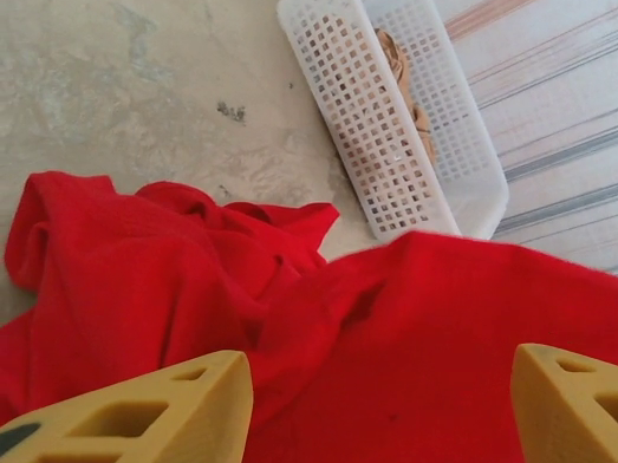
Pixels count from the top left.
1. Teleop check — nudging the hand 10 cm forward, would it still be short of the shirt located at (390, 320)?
No.
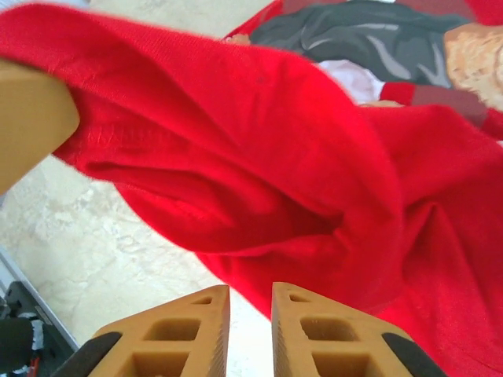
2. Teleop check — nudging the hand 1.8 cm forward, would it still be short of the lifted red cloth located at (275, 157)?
Yes.
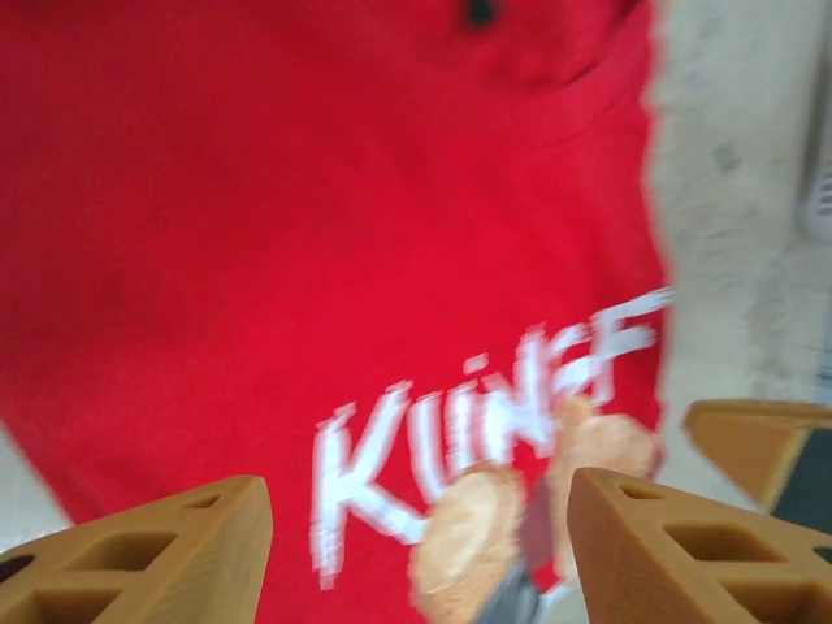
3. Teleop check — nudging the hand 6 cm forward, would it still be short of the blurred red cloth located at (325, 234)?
Yes.
